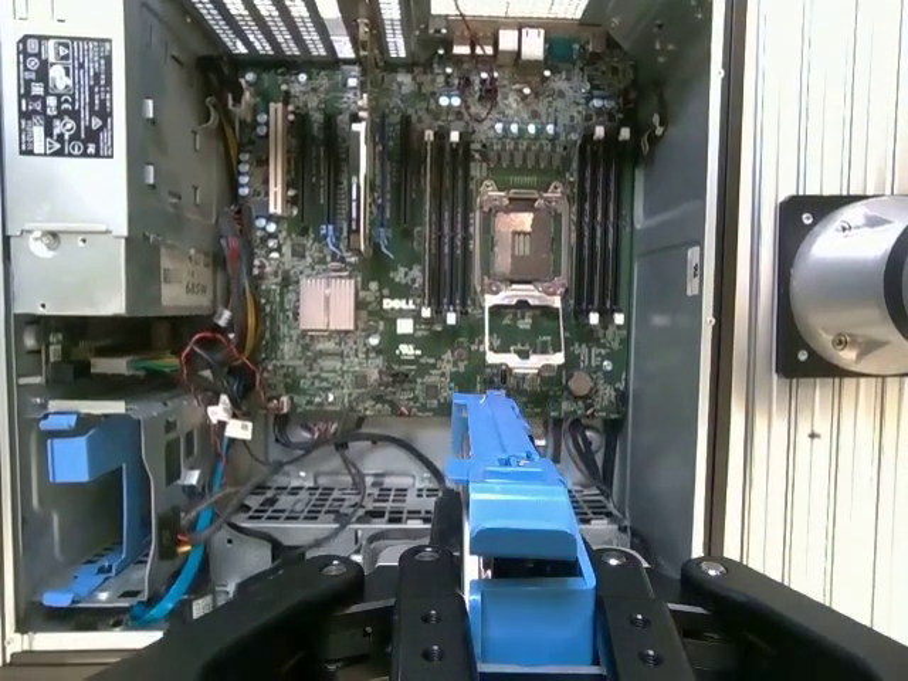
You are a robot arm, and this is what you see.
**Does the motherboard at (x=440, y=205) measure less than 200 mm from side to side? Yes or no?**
no

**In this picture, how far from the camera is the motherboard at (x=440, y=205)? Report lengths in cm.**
It's roughly 46.0 cm from the lens.

